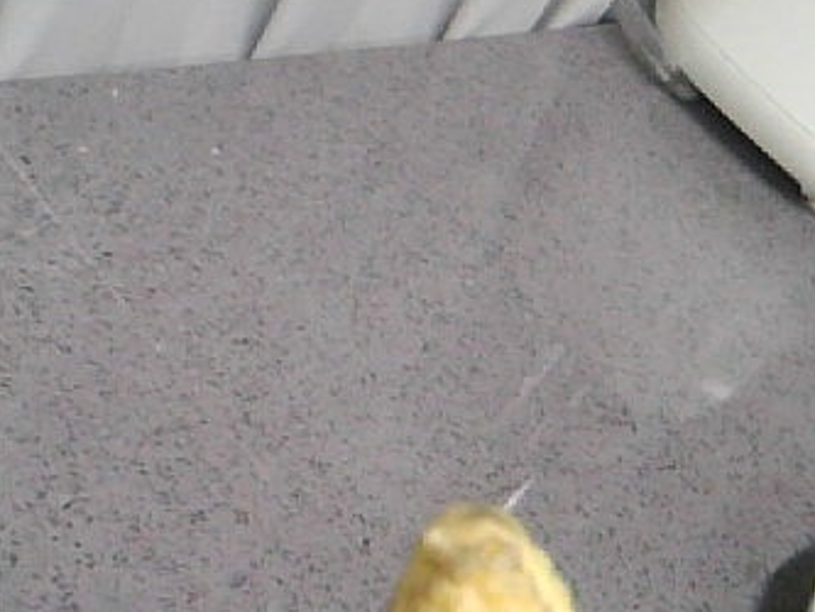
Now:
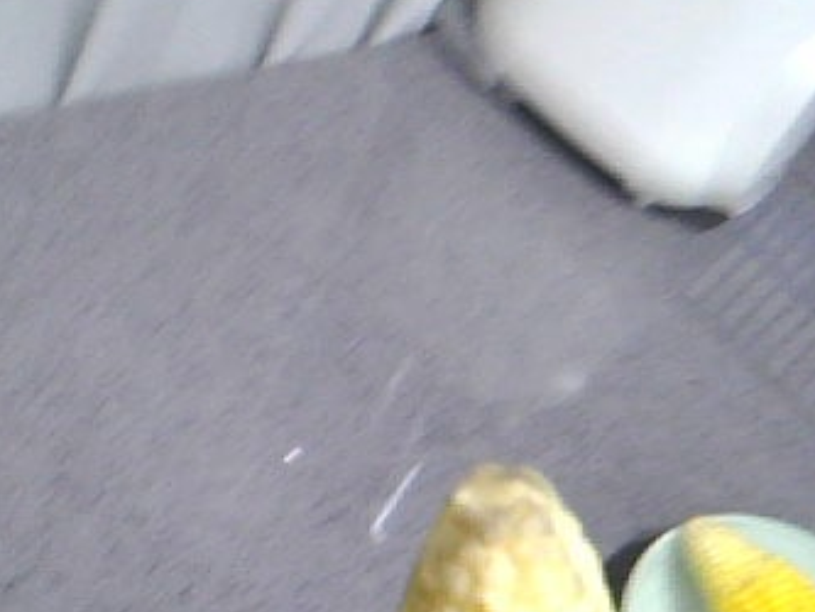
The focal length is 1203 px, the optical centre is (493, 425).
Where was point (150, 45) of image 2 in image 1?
[346, 4]
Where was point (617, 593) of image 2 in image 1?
[792, 601]
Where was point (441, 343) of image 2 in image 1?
[615, 327]
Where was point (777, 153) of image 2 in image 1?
out of view
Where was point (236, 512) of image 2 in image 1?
[414, 471]
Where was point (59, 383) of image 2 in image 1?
[247, 324]
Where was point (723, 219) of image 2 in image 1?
out of view
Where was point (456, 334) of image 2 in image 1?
[630, 319]
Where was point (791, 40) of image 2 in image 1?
out of view
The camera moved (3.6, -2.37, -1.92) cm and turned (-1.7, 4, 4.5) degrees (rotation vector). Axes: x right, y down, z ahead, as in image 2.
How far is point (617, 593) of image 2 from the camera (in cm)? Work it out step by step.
Same point in image 1: (792, 601)
Lens distortion: small
Without the rotation = (792, 601) rotated by (1.7, -4, -4.5) degrees = (715, 542)
Shift in x = 715 - 617 = 98 px
Pixels from centre = 715 - 493 = 222 px
Depth = (focal length * move right - pixels from centre * move ahead) / shift = (1203 * 3.6 - 222 * (-1.92)) / 98 = (4330.8 - (-426.24)) / 98 = 4757.04 / 98 = 48.5 cm
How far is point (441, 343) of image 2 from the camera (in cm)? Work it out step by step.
Same point in image 1: (615, 327)
Lens distortion: small
Without the rotation = (615, 327) rotated by (1.7, -4, -4.5) degrees = (521, 286)
Shift in x = 521 - 441 = 80 px
Pixels from centre = 521 - 493 = 28 px
Depth = (focal length * move right - pixels from centre * move ahead) / shift = (1203 * 3.6 - 28 * (-1.92)) / 80 = (4330.8 - (-53.76)) / 80 = 4384.56 / 80 = 54.8 cm
